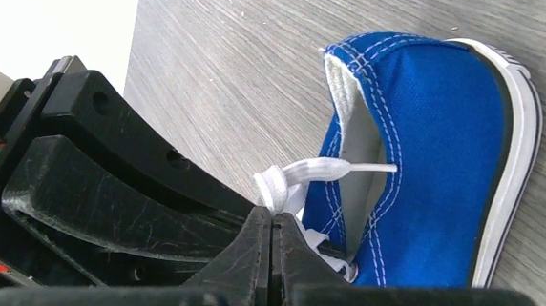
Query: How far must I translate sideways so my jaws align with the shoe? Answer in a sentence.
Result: The off-center distance of the shoe from the gripper centerline is 5.6 centimeters to the right.
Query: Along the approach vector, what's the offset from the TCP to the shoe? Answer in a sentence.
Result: The approach-axis offset between the TCP and the shoe is 1.9 centimeters.
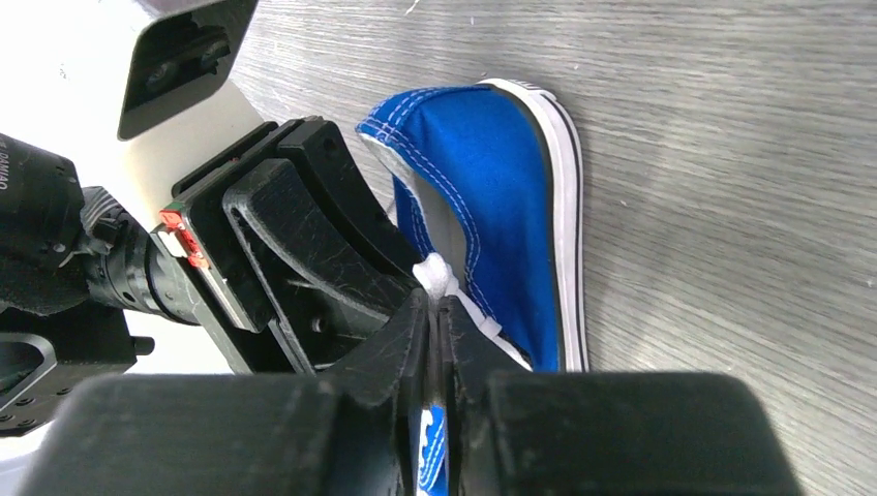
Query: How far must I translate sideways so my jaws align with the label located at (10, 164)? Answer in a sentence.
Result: The off-center distance of the label located at (10, 164) from the gripper centerline is 14.0 centimeters to the left.
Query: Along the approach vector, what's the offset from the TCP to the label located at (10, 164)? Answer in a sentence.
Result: The approach-axis offset between the TCP and the label located at (10, 164) is 3.3 centimeters.
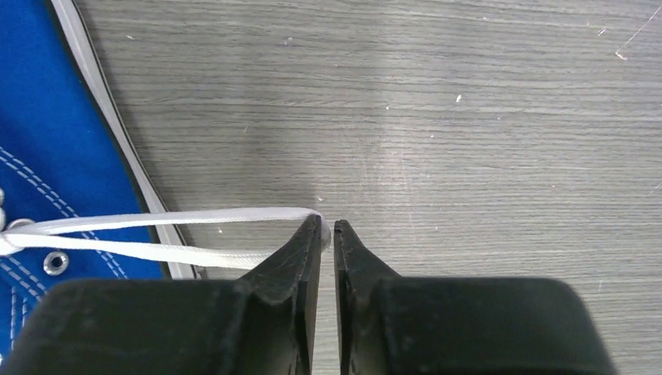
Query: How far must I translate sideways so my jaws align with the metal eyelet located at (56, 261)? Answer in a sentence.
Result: The off-center distance of the metal eyelet located at (56, 261) from the gripper centerline is 11.0 centimeters to the left.
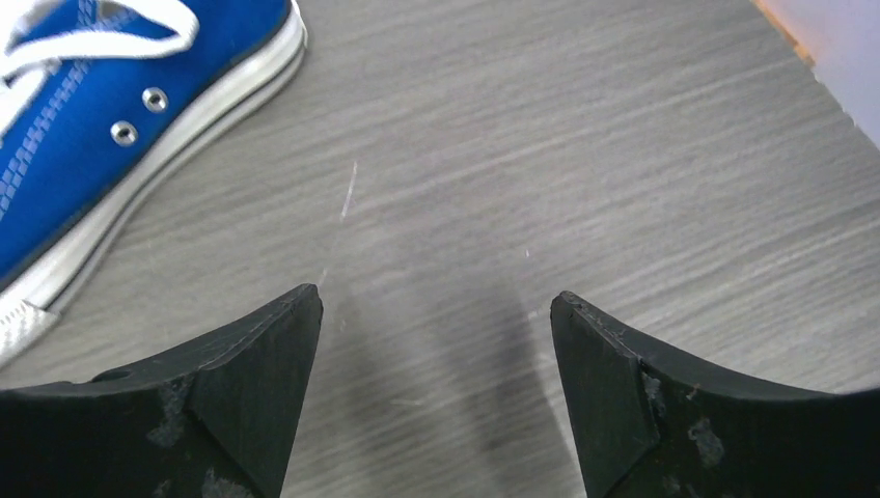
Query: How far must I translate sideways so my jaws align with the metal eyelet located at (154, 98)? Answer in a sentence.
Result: The off-center distance of the metal eyelet located at (154, 98) from the gripper centerline is 10.9 centimeters to the left.
